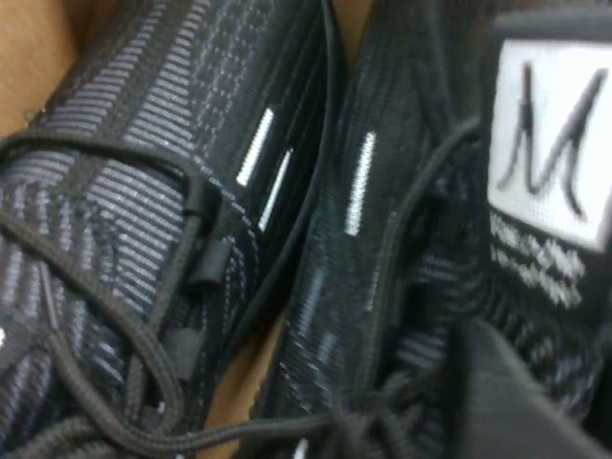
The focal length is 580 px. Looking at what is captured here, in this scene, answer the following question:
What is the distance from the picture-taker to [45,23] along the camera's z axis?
0.668ft

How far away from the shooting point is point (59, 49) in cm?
20.7
